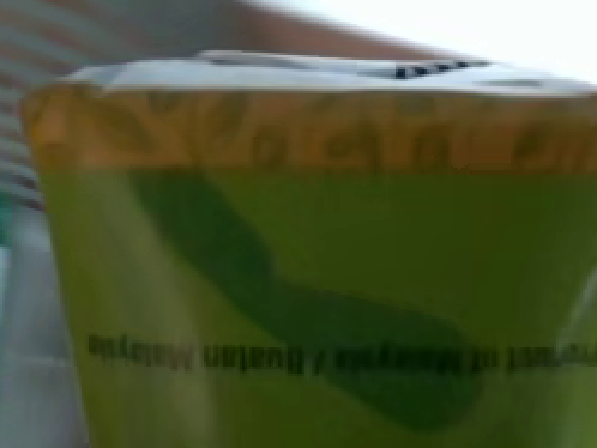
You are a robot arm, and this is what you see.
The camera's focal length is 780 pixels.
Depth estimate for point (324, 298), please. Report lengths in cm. Estimated at 5.6 cm.
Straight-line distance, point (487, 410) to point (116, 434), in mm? My estimate is 30 mm.
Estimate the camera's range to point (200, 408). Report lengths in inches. It's roughly 2.3 in from the lens.
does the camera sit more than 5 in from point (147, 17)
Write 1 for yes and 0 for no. 1
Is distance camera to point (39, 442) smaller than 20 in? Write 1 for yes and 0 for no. 1
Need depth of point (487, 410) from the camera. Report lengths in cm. It's roughly 5.8 cm from the lens.
